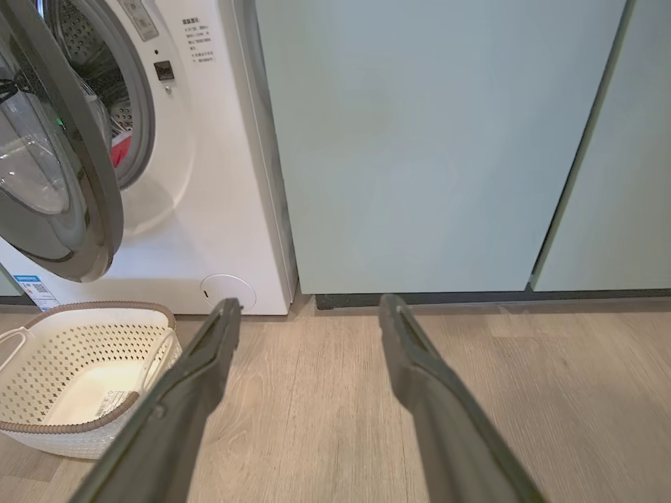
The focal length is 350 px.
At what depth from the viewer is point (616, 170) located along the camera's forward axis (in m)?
0.505

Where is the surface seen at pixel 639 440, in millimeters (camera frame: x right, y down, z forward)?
(447, 277, 511)

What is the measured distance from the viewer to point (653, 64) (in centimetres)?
41.9

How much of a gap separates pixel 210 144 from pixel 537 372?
0.656 metres

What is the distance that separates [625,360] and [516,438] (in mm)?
272

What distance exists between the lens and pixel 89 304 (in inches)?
22.96

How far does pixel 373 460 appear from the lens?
1.646ft

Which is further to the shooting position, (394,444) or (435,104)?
(394,444)

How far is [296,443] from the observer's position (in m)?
0.522

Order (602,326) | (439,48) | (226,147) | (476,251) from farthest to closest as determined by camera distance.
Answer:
(602,326) → (476,251) → (226,147) → (439,48)

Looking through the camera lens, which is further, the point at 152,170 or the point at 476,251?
the point at 476,251

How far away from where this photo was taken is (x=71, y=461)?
49.5 centimetres

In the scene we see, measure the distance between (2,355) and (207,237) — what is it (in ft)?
1.295

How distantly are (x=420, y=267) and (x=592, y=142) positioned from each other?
30.1 cm

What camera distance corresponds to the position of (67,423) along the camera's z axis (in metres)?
0.551

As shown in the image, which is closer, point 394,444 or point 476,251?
point 394,444

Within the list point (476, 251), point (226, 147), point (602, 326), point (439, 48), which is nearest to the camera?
point (439, 48)

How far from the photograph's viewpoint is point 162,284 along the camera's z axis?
0.665m

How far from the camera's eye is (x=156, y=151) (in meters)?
0.505

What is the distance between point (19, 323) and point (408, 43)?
1.062 metres

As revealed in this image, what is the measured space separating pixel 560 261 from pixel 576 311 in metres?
0.181

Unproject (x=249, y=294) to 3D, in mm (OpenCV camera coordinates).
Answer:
(-172, 87, 672)

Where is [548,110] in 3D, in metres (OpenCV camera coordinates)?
(0.274, -0.183, 0.455)
